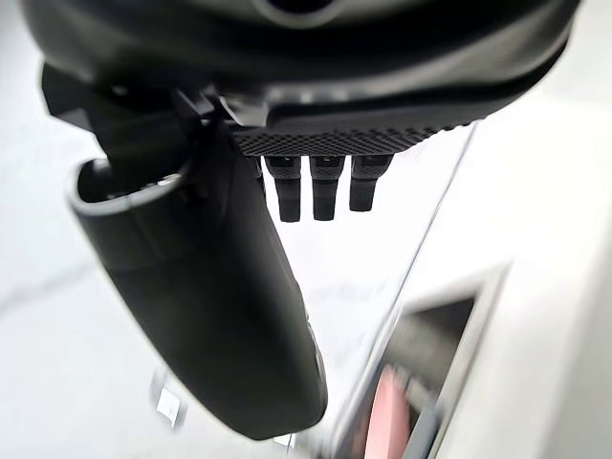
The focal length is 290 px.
> What depth does the camera see the spot at x=370, y=157 at? No need to be exact.
Close to 11 cm.
> Estimate, in the real 3D scene, the distance from the spot at x=474, y=440 to the spot at x=358, y=341. No need to be exact.
Looks like 51 cm.
> I need to know which is nearer the camera, the spot at x=415, y=264 or the spot at x=474, y=440.
The spot at x=474, y=440 is the nearer one.
> Estimate the distance that separates the spot at x=378, y=201 and the spot at x=415, y=264. No need to be exact.
I get 18 cm.
> Find the difference in distance from the camera, the spot at x=349, y=300 versus the spot at x=599, y=398. No need to be exact.
I'd say 54 cm.
